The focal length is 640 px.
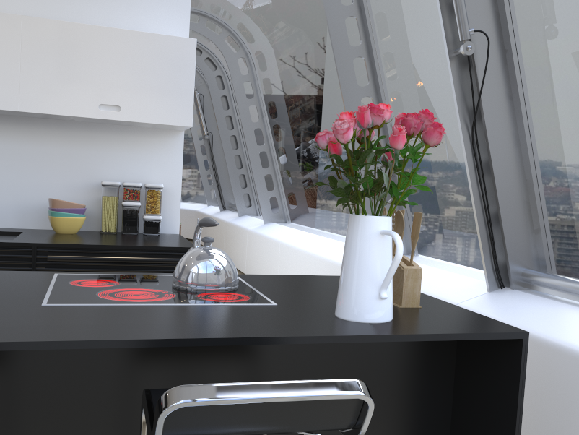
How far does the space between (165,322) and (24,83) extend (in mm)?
2477

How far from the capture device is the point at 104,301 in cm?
179

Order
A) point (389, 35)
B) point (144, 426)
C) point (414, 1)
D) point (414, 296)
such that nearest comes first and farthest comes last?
point (144, 426) < point (414, 296) < point (414, 1) < point (389, 35)

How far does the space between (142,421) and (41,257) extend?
1.96 m

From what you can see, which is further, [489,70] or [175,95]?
[175,95]

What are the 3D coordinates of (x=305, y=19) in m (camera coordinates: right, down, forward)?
(0.15, -1.82, 5.91)

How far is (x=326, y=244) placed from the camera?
232 inches

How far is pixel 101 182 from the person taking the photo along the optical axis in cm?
387

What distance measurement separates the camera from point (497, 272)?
11.2ft

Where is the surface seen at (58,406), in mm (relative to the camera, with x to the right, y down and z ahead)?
(-596, 487, 1678)

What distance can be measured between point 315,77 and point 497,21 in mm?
2973

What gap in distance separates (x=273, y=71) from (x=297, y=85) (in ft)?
2.49

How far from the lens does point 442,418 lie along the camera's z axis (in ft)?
6.59

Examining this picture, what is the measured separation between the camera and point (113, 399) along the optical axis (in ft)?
5.63

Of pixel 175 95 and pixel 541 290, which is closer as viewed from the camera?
pixel 541 290

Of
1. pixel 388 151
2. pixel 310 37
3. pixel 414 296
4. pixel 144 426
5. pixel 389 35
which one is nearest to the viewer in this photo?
pixel 144 426

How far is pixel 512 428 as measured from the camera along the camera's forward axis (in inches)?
67.6

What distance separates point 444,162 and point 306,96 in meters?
2.57

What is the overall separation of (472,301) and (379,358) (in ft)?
5.19

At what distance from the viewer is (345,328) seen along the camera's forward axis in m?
1.62

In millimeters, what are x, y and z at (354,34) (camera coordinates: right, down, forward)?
(512, -1431, 5004)

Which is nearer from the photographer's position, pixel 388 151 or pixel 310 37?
pixel 388 151

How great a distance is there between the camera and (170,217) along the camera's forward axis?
4157mm
